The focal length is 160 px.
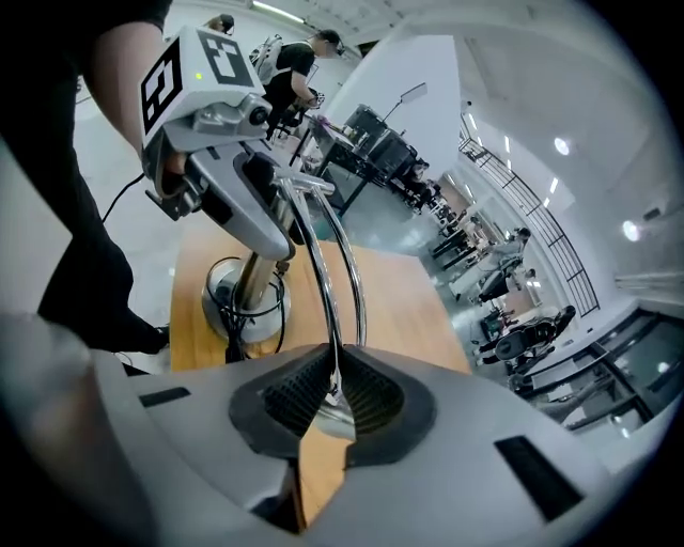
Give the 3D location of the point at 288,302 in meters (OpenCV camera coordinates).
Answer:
(-0.102, 0.065, 0.301)

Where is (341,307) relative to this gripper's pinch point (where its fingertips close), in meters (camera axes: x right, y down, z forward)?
(0.009, 0.044, 0.301)

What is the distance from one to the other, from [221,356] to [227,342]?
24 mm

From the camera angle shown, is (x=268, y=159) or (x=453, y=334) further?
(x=453, y=334)

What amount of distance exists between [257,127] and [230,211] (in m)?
0.09

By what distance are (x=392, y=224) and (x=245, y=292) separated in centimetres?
275.5

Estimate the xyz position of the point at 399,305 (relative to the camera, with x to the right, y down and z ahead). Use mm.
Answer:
(205, 125, 540)

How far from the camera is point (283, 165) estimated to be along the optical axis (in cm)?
14.0

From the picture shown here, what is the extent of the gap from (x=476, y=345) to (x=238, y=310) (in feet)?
10.13

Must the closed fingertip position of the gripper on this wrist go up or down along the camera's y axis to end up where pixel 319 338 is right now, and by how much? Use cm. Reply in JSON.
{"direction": "down", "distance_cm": 9.2}

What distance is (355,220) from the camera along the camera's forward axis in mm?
2096

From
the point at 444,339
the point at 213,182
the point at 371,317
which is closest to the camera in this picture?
the point at 213,182

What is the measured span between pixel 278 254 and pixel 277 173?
5.8 centimetres

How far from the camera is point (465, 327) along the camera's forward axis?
2050 millimetres

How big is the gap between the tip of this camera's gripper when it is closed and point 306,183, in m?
0.12

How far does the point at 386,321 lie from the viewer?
46.3 centimetres

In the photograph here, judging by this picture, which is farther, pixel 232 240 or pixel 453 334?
pixel 453 334

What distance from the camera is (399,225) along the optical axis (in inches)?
107.99

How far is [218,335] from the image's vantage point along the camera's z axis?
0.21m

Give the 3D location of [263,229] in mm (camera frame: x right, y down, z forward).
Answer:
(-54, -28, 104)

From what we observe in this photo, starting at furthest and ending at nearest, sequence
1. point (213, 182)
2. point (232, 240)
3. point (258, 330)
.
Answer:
point (232, 240) > point (258, 330) > point (213, 182)

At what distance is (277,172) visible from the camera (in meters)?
0.09

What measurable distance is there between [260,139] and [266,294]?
23.3 centimetres

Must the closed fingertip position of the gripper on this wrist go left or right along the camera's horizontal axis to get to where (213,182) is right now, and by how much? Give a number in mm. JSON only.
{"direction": "left", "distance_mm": 74}

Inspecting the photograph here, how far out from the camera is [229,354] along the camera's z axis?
18.7 centimetres

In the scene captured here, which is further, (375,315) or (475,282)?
(475,282)

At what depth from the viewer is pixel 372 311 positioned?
1.492 ft
